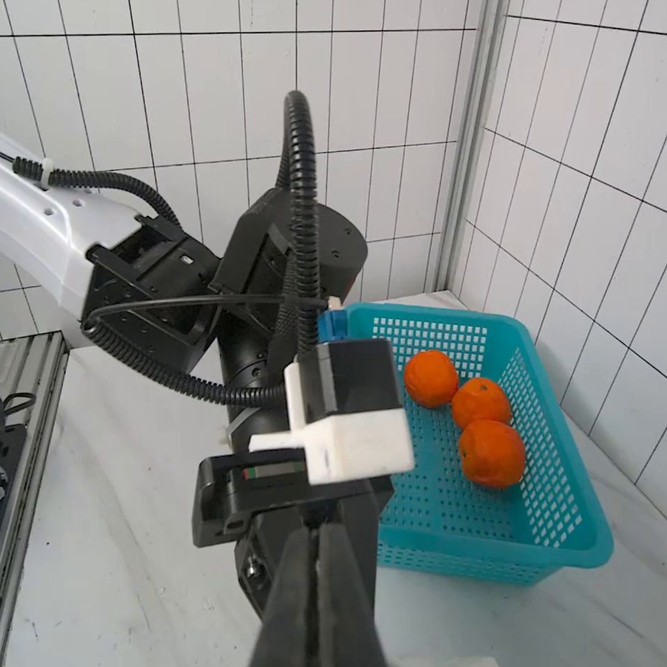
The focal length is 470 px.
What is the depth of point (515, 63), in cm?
72.4
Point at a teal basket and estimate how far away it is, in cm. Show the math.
Location: (459, 514)
Opposite edges: (435, 308), (503, 582)
Size in pixels = sqrt((503 - 435)^2 + (582 - 308)^2) = 282 px
Physical size: about 33.0 cm
Distance from the camera = focal length * physical size / size in pixels = 470 * 33.0 / 282 = 55.0 cm
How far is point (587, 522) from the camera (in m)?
0.435
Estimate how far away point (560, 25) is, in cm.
63.5
